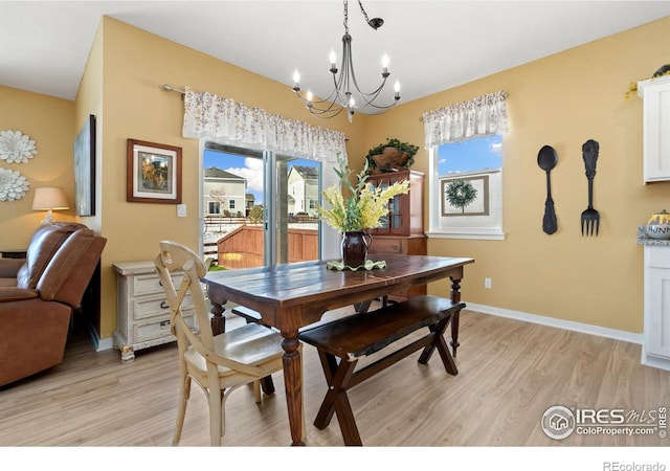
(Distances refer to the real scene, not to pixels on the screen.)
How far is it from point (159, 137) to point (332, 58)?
183 cm

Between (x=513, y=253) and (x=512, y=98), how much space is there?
167 cm

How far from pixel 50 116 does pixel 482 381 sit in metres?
5.54

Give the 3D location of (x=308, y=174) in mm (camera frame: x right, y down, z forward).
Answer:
(-358, -822, 4078)

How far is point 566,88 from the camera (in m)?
2.93

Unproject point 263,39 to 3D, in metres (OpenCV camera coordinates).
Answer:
(-0.65, -1.79, 2.77)

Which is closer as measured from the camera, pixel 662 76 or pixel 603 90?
pixel 662 76

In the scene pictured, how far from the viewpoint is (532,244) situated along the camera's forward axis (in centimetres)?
318

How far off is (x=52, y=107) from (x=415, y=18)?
4500mm

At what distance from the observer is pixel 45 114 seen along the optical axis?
384 cm

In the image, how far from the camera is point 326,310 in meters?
1.37

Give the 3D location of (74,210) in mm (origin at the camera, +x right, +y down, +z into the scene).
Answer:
(-3384, -320, 3951)

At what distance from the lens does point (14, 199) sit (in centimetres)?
364

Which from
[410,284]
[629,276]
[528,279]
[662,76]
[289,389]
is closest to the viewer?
[289,389]

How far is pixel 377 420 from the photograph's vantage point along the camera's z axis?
5.26ft

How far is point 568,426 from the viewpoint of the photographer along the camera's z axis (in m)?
1.56

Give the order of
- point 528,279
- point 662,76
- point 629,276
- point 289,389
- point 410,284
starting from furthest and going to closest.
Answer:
point 528,279 → point 629,276 → point 662,76 → point 410,284 → point 289,389

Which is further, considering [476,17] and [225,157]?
[225,157]

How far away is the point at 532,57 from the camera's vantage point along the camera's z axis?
10.0 ft

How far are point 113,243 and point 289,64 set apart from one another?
2409mm

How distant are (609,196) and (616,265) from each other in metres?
0.62

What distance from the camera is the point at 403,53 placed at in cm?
299

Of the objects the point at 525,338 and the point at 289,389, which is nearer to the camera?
the point at 289,389
